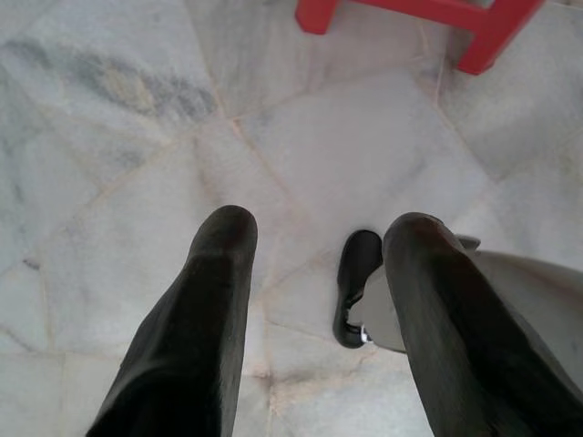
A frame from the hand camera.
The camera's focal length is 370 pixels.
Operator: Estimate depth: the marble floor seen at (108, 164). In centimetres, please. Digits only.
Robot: 65.2
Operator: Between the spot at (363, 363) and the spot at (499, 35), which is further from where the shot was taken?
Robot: spot at (363, 363)
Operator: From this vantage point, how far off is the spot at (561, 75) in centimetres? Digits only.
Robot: 63.4
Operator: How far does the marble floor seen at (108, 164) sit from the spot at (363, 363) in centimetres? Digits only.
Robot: 56.9
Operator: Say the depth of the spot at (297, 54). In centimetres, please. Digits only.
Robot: 63.8
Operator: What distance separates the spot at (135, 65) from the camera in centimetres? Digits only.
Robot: 64.8
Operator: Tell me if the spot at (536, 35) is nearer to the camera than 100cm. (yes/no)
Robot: Yes.
